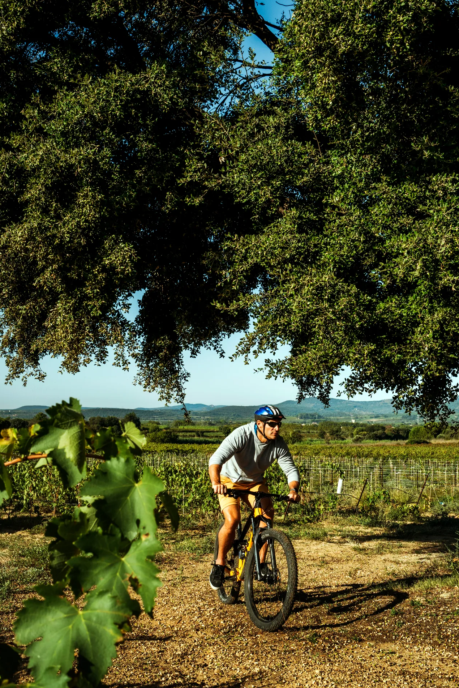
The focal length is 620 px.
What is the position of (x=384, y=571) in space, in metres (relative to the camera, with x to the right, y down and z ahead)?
(2.02, 2.97, 8.03)

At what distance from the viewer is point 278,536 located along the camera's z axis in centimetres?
542

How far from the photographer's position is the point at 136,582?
1438mm

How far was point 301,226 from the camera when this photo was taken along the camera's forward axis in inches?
302

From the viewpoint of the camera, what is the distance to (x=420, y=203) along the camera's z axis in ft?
21.5

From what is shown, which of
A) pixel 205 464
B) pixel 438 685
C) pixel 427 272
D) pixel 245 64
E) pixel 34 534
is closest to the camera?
pixel 438 685

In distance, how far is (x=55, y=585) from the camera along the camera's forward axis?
5.02ft

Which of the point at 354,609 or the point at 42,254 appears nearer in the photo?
the point at 354,609

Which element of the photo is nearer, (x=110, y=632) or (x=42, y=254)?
(x=110, y=632)

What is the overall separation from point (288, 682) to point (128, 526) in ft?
11.6

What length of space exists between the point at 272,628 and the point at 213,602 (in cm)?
130

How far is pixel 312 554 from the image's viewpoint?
9.38m

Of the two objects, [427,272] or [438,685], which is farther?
[427,272]

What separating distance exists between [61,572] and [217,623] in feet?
14.9

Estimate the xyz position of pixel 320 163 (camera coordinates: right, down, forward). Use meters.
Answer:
(1.12, -2.22, 7.71)

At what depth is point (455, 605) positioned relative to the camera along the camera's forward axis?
609cm

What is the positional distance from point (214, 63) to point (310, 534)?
26.4 feet

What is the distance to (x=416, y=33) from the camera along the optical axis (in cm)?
665

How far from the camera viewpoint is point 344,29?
21.4 ft

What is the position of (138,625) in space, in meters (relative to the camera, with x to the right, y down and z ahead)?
(-0.87, 2.68, 5.85)

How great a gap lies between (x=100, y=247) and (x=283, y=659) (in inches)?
226

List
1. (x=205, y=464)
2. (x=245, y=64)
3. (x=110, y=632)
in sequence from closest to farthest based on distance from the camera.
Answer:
(x=110, y=632), (x=245, y=64), (x=205, y=464)

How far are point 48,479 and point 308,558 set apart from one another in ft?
23.9
